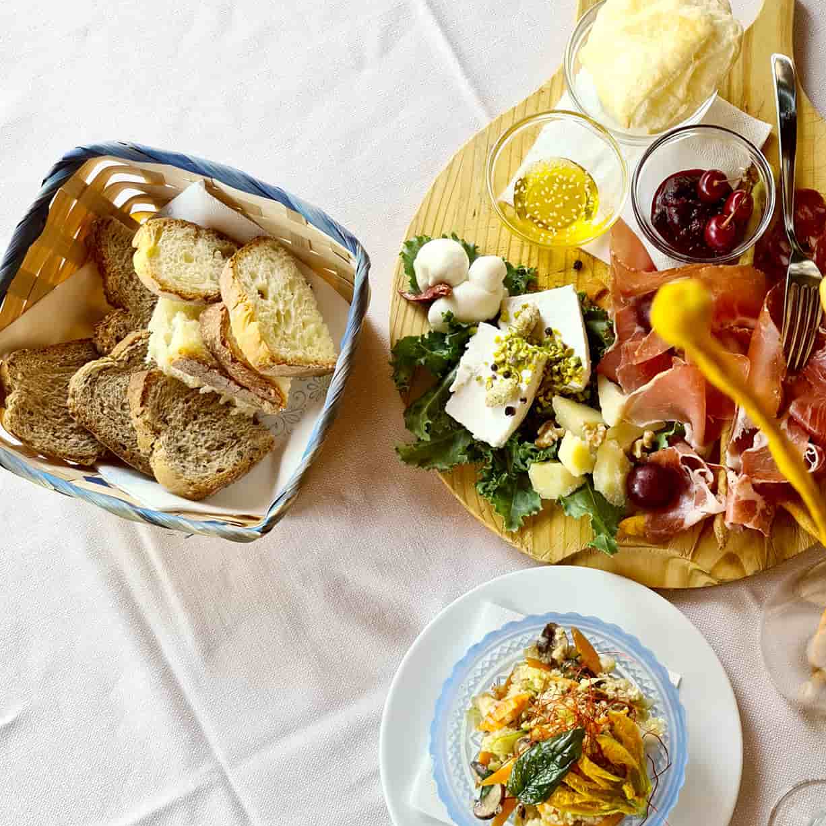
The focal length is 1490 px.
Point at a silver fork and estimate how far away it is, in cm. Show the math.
Position in the image: (799, 263)
Edge pixels: (781, 54), (802, 368)
Span in pixels = √((802 - 781)² + (368 - 54)²) = 315 px
Physical span ≈ 17.3 cm
Distance = focal length × physical span / span in pixels = 1490 × 17.3 / 315 = 81.8 cm
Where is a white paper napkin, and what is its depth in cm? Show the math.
Position in the image: (632, 153)
Edge pixels: (511, 179), (769, 132)
Span in pixels = √((769 - 511)² + (179 - 132)²) = 262 px
Physical span ≈ 15.1 cm
Distance = focal length × physical span / span in pixels = 1490 × 15.1 / 262 = 85.9 cm
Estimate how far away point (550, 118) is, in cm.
86.0
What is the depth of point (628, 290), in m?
0.824
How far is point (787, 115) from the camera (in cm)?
85.8
